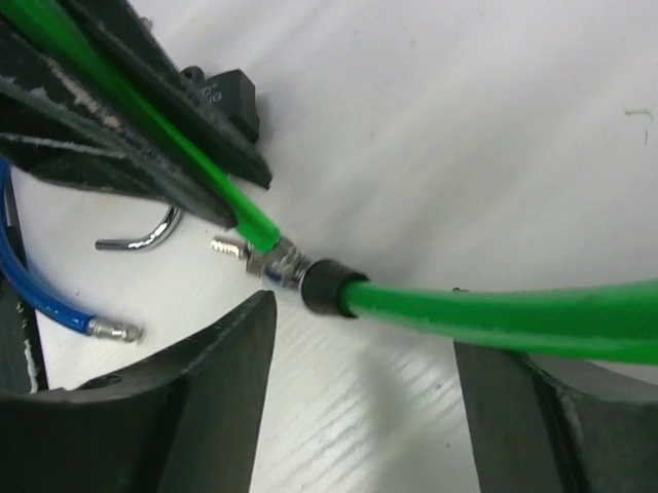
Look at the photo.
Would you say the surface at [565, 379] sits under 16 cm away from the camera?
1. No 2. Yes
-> 2.
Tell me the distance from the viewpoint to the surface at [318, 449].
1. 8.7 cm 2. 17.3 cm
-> 2.
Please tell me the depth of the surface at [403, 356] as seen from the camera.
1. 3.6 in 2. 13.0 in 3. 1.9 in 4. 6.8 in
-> 4.
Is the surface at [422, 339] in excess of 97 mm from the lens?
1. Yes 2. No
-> 1.
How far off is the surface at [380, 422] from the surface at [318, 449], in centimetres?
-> 2.8 cm
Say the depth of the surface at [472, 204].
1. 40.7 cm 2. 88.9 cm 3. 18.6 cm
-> 3.
